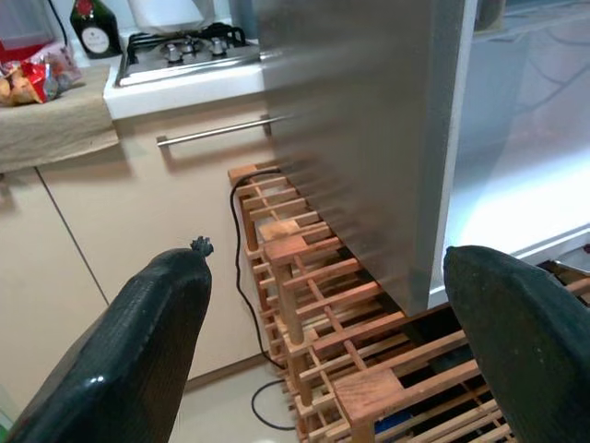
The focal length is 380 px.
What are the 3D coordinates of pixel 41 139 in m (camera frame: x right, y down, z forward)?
(-0.379, -0.120, 0.551)

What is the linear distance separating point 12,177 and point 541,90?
2.673ft

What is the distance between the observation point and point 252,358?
103.5 cm

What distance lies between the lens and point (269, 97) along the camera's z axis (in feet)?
1.98

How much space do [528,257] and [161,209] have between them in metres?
0.57

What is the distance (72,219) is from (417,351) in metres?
0.59

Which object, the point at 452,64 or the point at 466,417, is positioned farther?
the point at 466,417

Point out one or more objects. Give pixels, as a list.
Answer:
- black cable (237, 266)

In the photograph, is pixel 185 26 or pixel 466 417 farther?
pixel 185 26

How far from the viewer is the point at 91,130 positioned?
0.56 meters

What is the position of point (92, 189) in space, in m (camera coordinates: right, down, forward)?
(-0.343, -0.052, 0.626)

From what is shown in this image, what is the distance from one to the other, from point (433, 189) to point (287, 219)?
0.27 metres

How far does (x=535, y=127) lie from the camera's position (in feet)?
1.90

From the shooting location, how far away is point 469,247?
0.09 meters

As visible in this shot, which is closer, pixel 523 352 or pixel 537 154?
pixel 523 352

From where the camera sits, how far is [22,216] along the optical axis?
61.0cm

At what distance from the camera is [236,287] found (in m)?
0.83

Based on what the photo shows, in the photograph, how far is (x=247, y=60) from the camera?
25.26 inches
